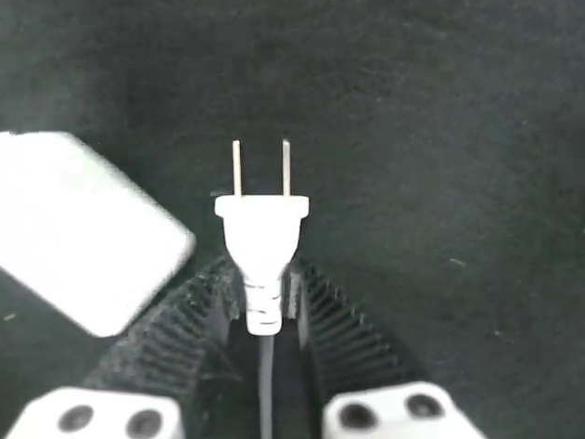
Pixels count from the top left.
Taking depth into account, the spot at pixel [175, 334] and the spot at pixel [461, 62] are 0.096 metres apart.
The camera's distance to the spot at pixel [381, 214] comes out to 0.118 metres.
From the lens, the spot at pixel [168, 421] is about 0.071 metres away.
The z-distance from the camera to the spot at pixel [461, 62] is 0.108 metres.
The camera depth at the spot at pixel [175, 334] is 0.094 metres.
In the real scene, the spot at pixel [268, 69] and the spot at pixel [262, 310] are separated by 0.067 metres, point to point.
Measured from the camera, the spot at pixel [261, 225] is 0.113 metres away.
